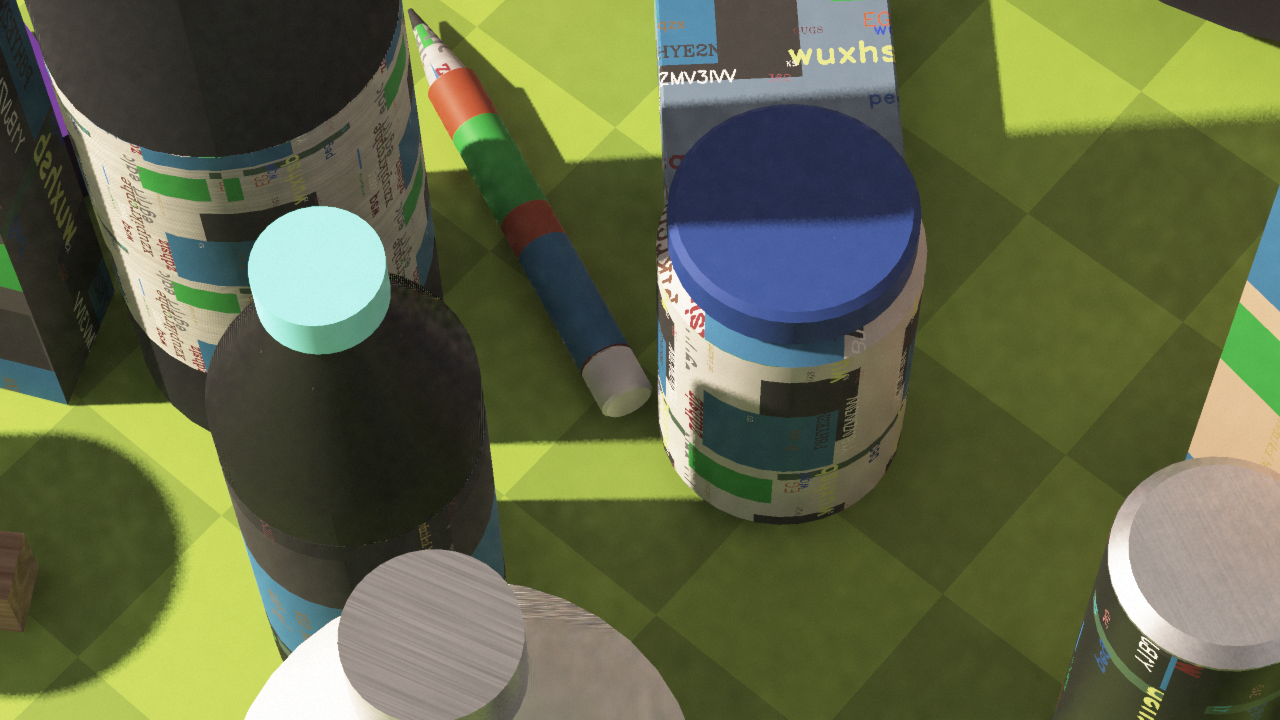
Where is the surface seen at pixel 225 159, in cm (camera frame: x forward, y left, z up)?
(70.5, 9.8, 4.7)

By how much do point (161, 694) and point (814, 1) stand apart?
275 millimetres

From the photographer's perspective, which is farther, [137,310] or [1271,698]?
[137,310]

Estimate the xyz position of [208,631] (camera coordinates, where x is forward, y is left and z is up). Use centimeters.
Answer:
(81.5, 11.8, -7.4)

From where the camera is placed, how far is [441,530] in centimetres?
71.5

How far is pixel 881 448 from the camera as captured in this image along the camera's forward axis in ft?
2.65

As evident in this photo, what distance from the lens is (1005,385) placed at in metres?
0.85

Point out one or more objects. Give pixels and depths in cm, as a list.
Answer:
- jar (787, 312): 72.4 cm

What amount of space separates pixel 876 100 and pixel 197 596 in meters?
0.24

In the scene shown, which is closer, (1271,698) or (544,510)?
(1271,698)

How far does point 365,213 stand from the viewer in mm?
754

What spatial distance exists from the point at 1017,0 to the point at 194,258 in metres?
0.29

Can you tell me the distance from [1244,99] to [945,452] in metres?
0.15

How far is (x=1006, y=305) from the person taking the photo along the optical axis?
33.85 inches

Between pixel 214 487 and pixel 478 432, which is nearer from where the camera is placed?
pixel 478 432

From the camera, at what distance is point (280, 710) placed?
53.4 centimetres

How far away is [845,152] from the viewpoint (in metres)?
0.74

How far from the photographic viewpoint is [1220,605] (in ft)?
2.20
